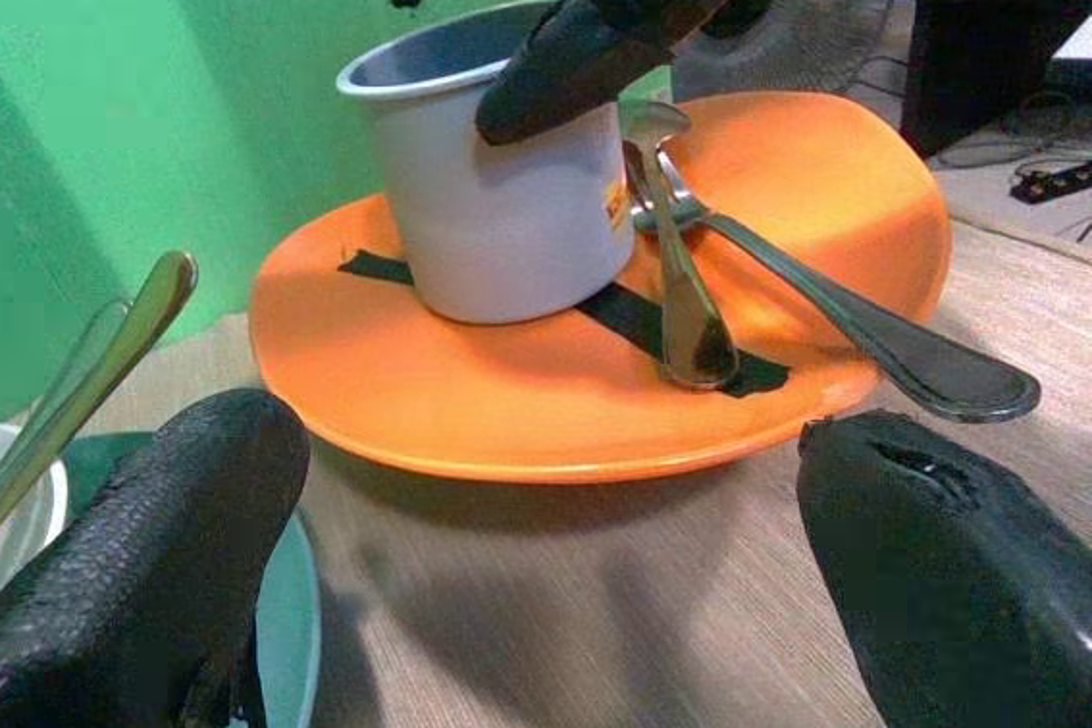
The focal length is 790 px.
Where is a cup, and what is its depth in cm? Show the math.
Position in the image: (517, 230)
Edge pixels: (390, 208), (617, 121)
Size in the image = √((617 - 390)² + (208 - 121)²) = 243 px
Actual size ≈ 6.9 cm
Distance from the camera = focal length · actual size / size in the image = 790 · 6.9 / 243 = 22.4 cm
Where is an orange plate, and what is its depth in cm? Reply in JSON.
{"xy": [546, 401], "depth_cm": 20.7}
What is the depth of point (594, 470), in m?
0.158
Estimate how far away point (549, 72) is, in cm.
17.7
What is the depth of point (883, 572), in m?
0.080
